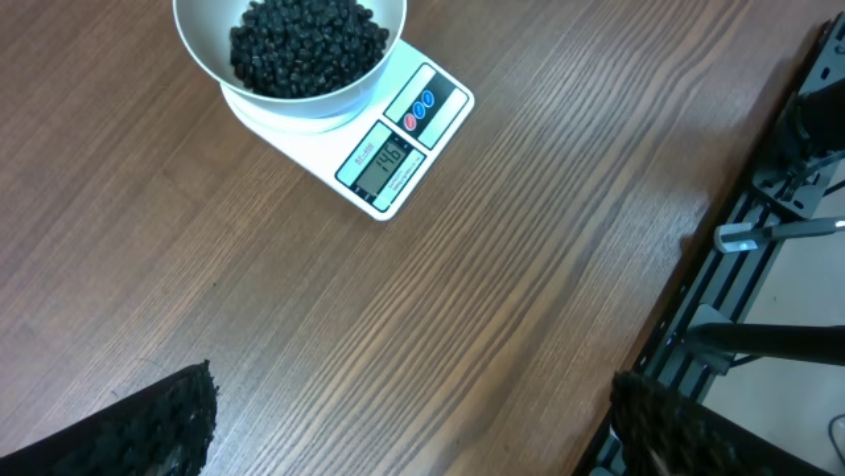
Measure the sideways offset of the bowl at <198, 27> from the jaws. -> left: 16.9 cm
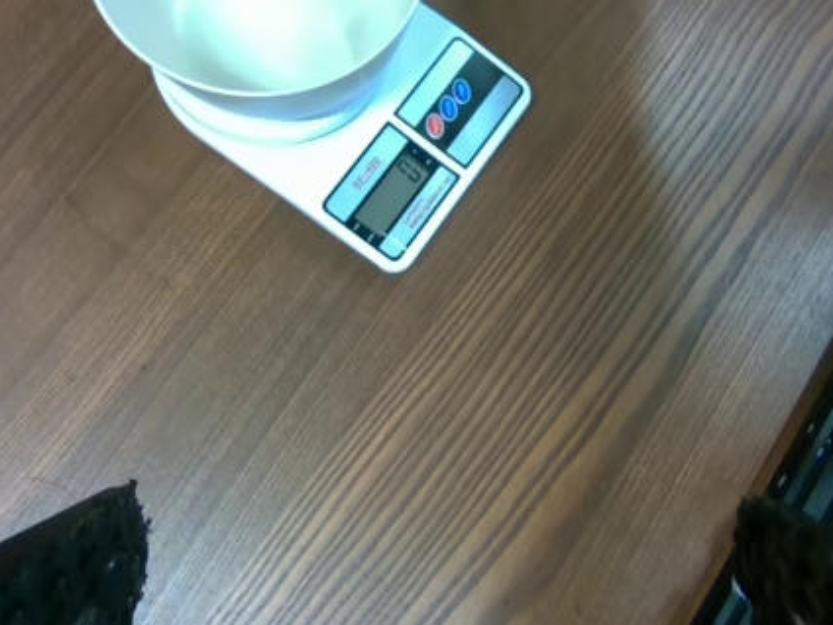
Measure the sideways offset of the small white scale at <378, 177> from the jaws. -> left: 4.6 cm
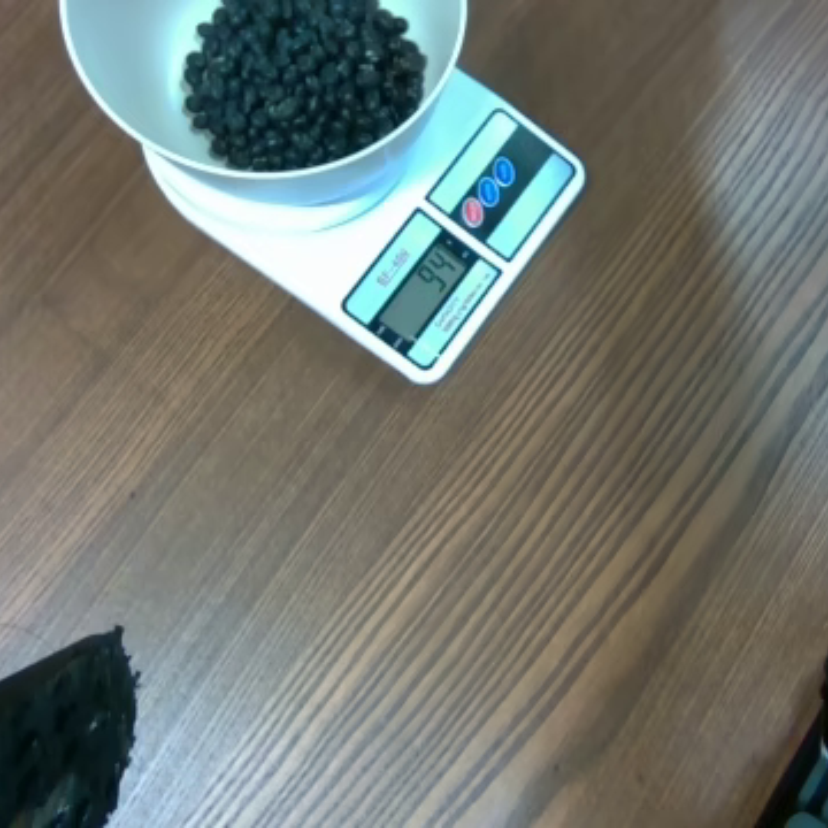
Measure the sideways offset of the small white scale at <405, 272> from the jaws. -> left: 4.6 cm
